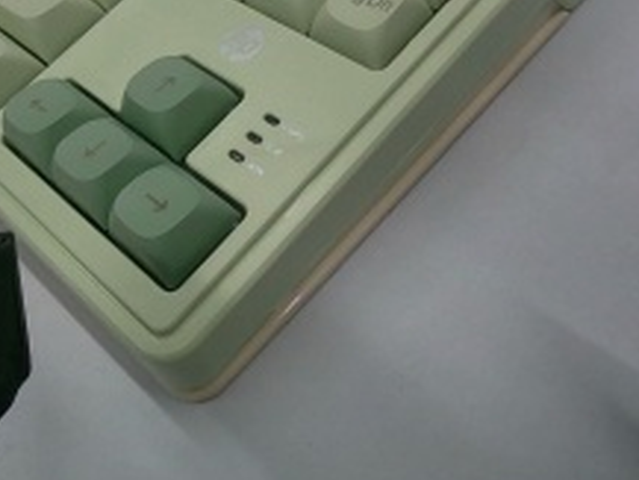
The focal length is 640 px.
[request] Please tell me the depth of the keyboard at (x=242, y=45) as seen from the camera. Answer in m. Round it.
[reply] 0.13
[request] How far does the point at (x=195, y=222) lie from the point of view of this shot? Answer in m. Round it.
[reply] 0.11
[request] What's the depth of the point at (x=525, y=189) in this frame? Answer in m. Round it.
[reply] 0.14
[request] Give the depth of the point at (x=531, y=363) relative to the camera. Answer in m. Round it.
[reply] 0.12
[request] Which one is deeper in the image, the point at (x=272, y=293) or the point at (x=25, y=7)?
[reply] point at (x=25, y=7)
